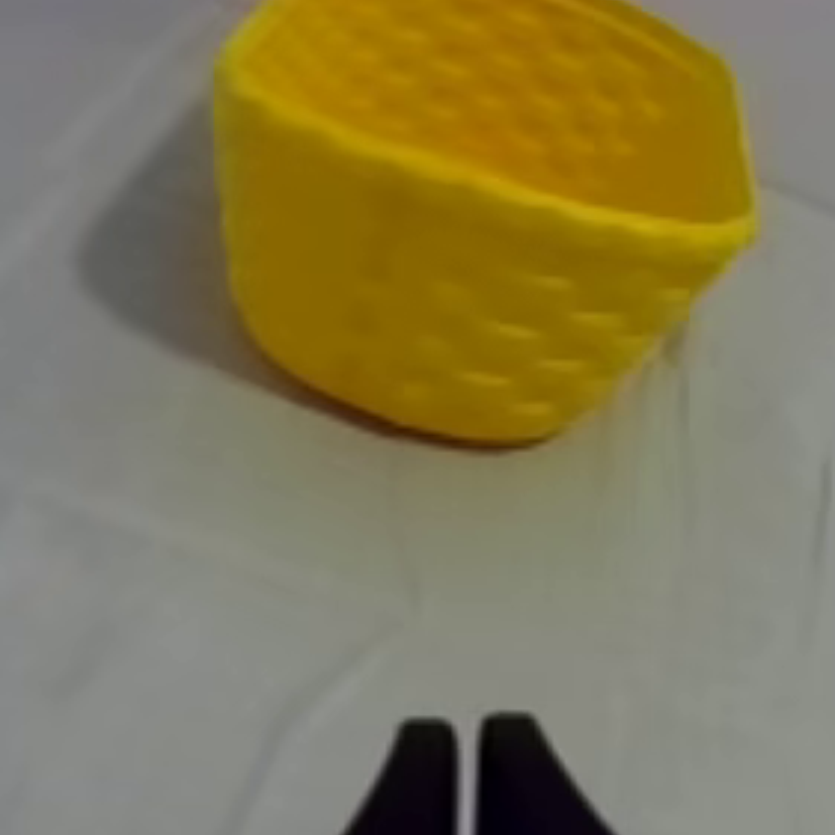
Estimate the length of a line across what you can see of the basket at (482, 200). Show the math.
Real span ≈ 18.9 cm
Opposite edges: (221, 218), (756, 218)
Apparent span = 756 − 221 = 535 px
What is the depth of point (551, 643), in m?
0.391
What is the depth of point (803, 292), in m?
0.611
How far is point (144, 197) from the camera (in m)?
0.510
